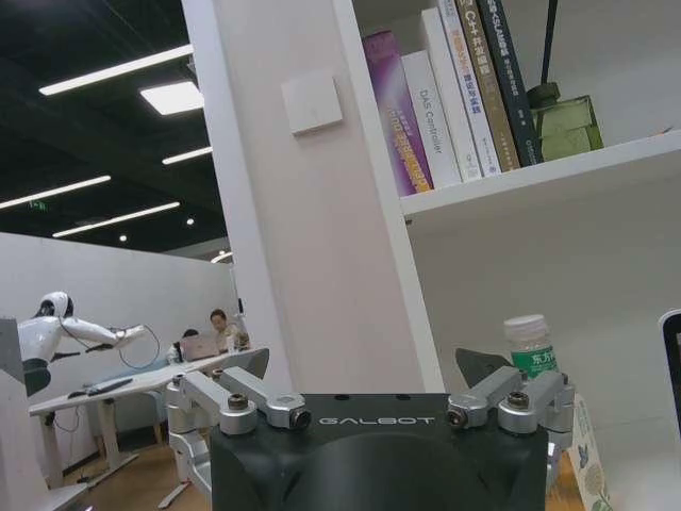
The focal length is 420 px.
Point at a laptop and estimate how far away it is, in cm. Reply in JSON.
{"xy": [199, 346], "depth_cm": 408.2}
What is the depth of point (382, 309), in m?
0.651
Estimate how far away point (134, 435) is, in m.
4.106
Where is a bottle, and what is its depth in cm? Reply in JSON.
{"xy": [526, 332], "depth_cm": 40.3}
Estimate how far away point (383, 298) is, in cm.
65.2
